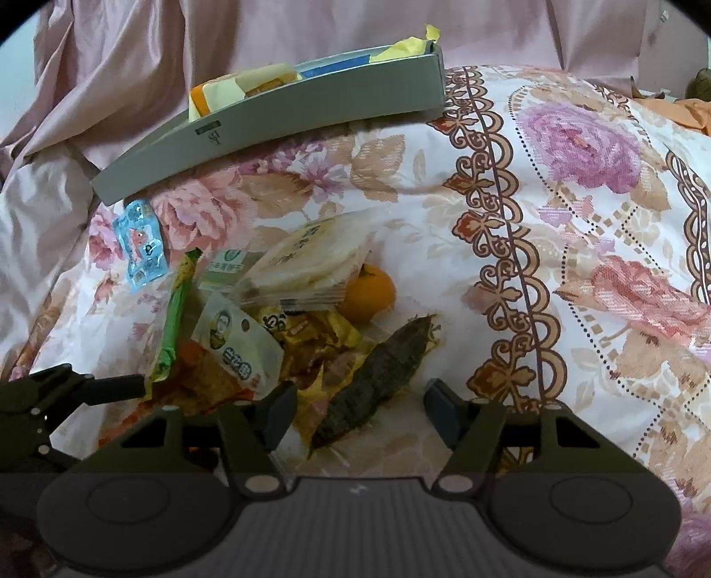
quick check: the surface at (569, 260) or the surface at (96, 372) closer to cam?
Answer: surface at (569, 260)
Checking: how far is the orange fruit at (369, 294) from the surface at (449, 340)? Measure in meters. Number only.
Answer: 0.050
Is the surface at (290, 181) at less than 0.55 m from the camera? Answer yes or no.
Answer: Yes
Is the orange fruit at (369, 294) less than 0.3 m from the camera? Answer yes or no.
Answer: Yes
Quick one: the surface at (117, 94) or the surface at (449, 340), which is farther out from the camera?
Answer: surface at (117, 94)
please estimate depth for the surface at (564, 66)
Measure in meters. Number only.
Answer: 0.352
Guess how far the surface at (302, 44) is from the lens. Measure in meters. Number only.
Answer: 0.394
